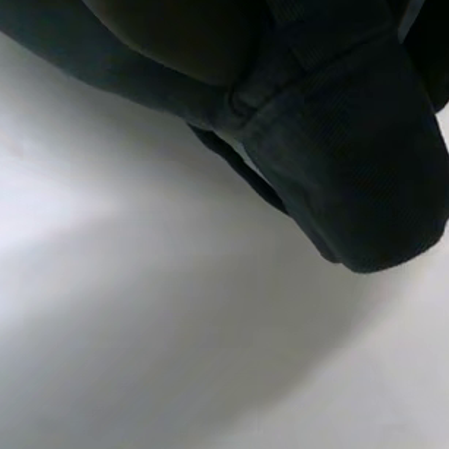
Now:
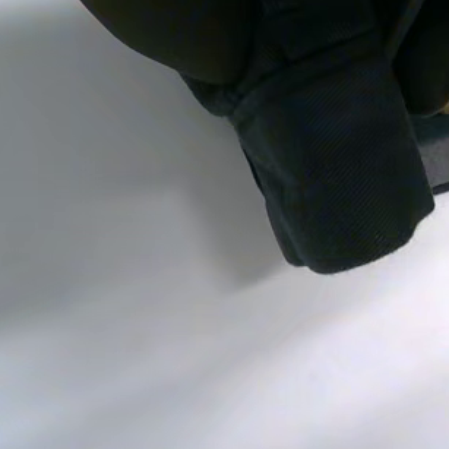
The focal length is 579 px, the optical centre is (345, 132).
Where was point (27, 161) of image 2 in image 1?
out of view
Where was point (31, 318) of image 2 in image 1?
out of view
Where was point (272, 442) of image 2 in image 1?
out of view
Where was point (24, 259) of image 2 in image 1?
out of view
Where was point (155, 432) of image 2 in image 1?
out of view
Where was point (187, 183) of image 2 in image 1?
out of view
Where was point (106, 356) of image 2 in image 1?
out of view
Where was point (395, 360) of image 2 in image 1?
out of view
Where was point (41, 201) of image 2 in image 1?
out of view
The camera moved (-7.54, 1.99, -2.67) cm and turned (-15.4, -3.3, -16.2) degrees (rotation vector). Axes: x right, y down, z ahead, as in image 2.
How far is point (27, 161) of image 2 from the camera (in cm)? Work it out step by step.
In image 1: out of view, so can't triangulate
Depth ≈ 14.7 cm
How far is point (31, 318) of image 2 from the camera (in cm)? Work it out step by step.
In image 1: out of view, so can't triangulate
Depth ≈ 14.1 cm
